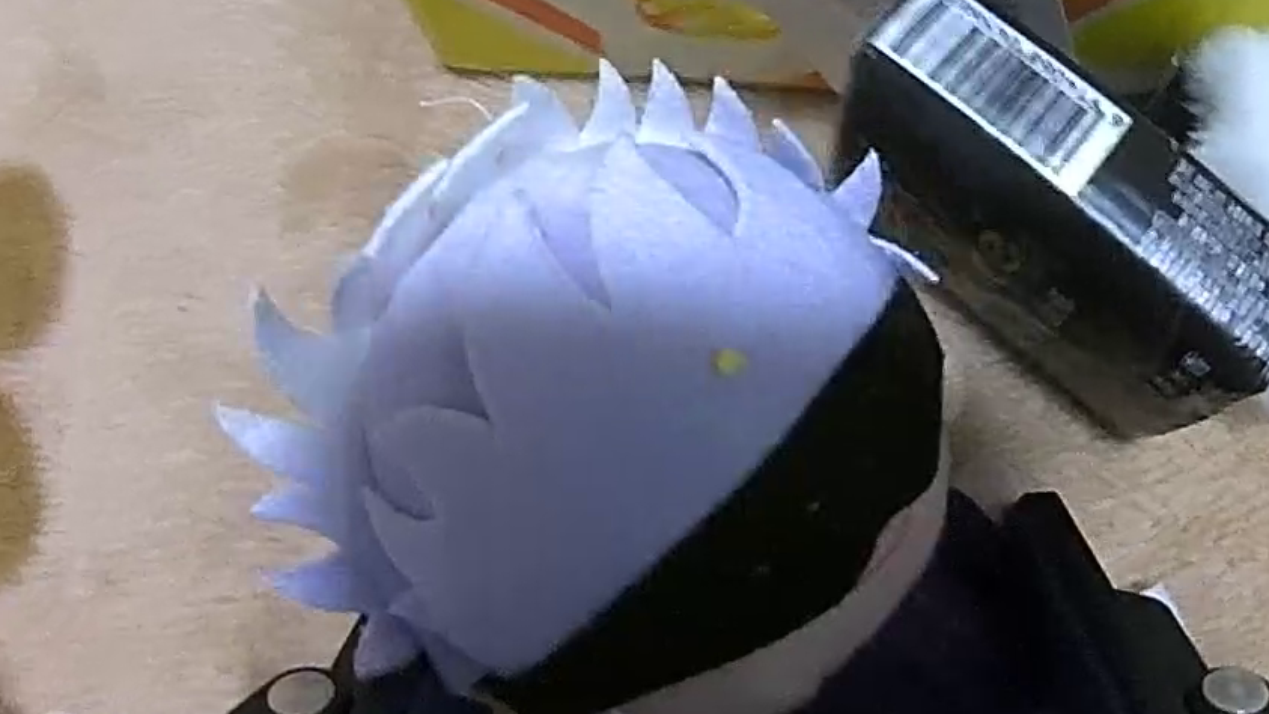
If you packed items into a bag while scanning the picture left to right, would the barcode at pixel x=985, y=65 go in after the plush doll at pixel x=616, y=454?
yes
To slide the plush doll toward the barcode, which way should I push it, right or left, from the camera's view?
right
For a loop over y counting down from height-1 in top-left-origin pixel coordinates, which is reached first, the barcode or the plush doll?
the plush doll
